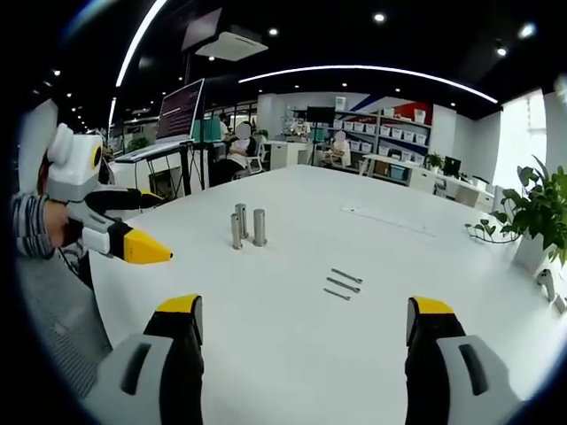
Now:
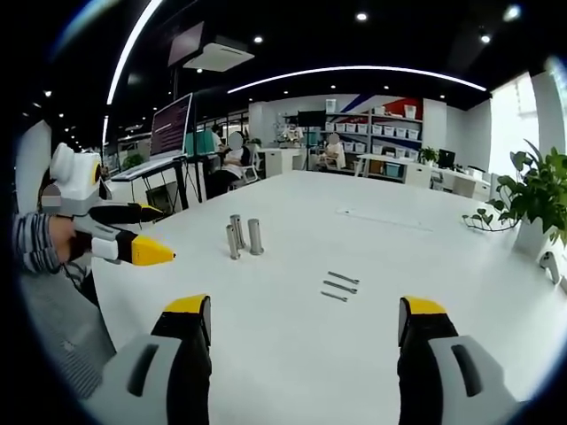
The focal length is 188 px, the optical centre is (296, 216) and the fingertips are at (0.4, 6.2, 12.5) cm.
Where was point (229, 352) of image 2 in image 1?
[227, 347]
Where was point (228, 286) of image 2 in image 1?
[229, 277]
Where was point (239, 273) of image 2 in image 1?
[241, 264]
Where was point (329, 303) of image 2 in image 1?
[331, 301]
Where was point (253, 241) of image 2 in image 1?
[257, 232]
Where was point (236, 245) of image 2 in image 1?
[240, 235]
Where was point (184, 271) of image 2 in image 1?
[184, 259]
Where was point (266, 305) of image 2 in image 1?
[268, 298]
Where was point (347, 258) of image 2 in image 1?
[351, 256]
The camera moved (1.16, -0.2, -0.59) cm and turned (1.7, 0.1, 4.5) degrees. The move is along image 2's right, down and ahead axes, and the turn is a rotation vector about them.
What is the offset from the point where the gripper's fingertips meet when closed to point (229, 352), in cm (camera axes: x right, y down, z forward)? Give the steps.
Match in image 1: (227, 347)
Lens distortion: too large to triangulate
Depth ≈ 15.5 cm
Right of the camera ≈ -7.2 cm
Down from the camera ≈ 14.8 cm
Offset = (right, down, depth) - fingertips = (-7.2, 14.8, 15.5) - (0.4, 6.2, 12.5) = (-7.6, 8.6, 3.0) cm
Between the fingers? no
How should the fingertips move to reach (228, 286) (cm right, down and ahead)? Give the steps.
Match in image 1: (229, 277)
Lens distortion: small
With the camera's turn undone = (229, 277) rotated by (-1.7, -0.1, -4.5) degrees = (233, 288)
Disparity in x = 233 - 228 = 5 px, too small to triangulate
Depth ≈ 25.6 cm
Right of the camera ≈ -10.2 cm
Down from the camera ≈ 10.5 cm
Offset = (right, down, depth) - fingertips = (-10.2, 10.5, 25.6) - (0.4, 6.2, 12.5) = (-10.6, 4.3, 13.1) cm
Between the fingers? no
